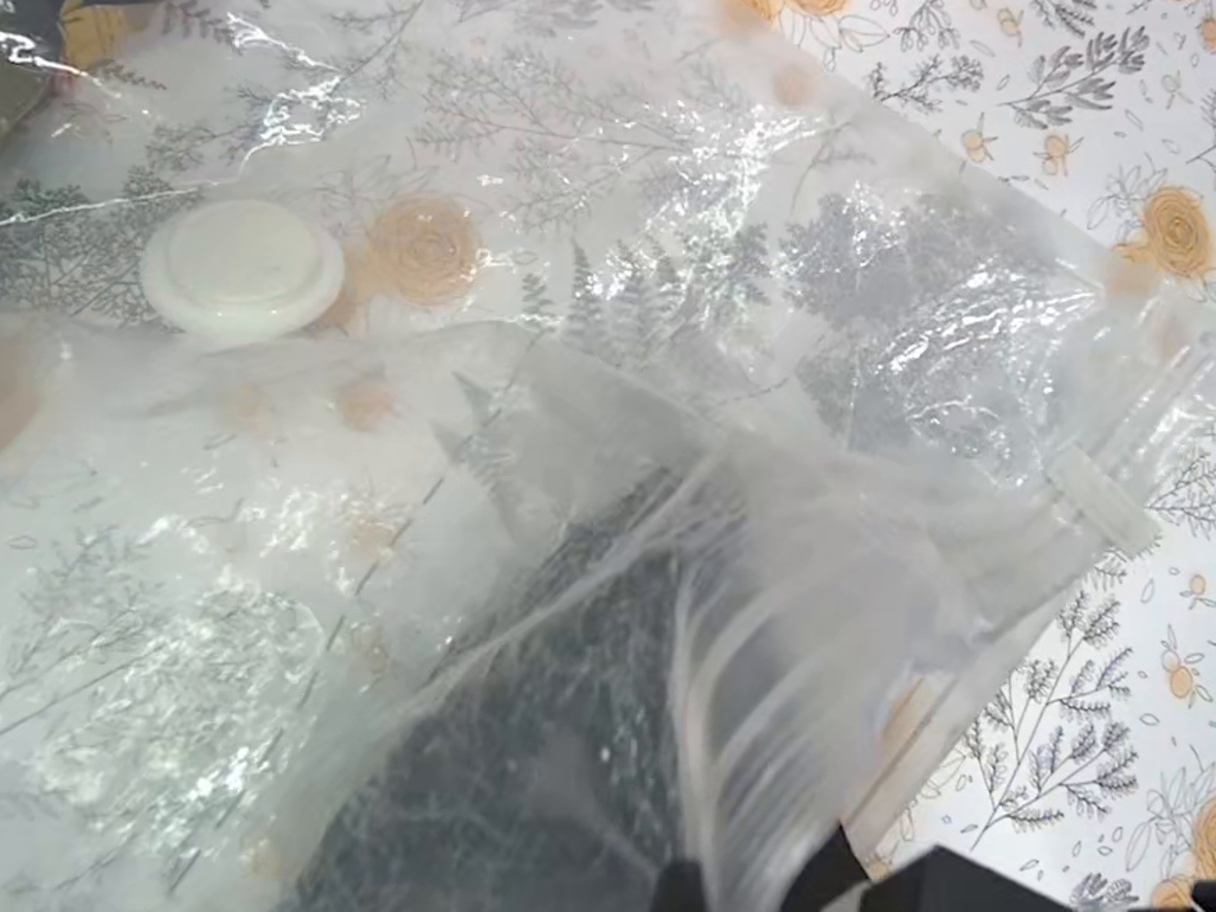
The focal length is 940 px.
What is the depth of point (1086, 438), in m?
0.419
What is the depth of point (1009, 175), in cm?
43.7
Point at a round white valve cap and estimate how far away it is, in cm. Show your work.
Location: (242, 270)
Endpoints: (231, 201), (254, 341)
Size in pixels = √((254 - 231)² + (341 - 201)²) = 142 px
Physical size ≈ 4.6 cm
Distance from the camera = focal length · physical size / size in pixels = 940 · 4.6 / 142 = 30.5 cm
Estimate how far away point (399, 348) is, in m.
0.332
